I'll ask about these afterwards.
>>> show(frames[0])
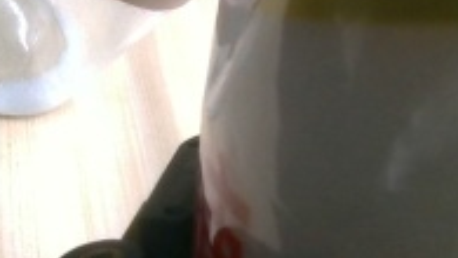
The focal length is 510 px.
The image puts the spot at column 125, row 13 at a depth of sixteen centimetres.
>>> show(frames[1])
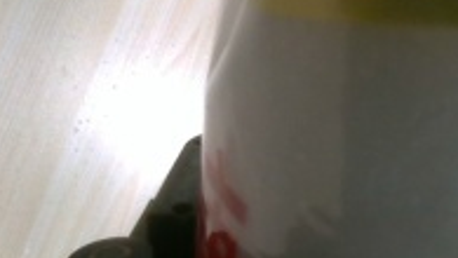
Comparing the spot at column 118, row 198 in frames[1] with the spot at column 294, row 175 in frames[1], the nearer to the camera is the spot at column 294, row 175 in frames[1].
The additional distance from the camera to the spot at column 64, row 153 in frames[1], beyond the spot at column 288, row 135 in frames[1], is eighteen centimetres.
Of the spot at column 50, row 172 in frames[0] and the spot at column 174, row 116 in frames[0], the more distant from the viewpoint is the spot at column 174, row 116 in frames[0].
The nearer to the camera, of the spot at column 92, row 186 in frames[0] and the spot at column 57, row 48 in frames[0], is the spot at column 57, row 48 in frames[0].
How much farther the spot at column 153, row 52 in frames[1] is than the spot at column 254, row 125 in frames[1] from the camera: twenty-one centimetres.
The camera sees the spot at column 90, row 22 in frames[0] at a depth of sixteen centimetres.
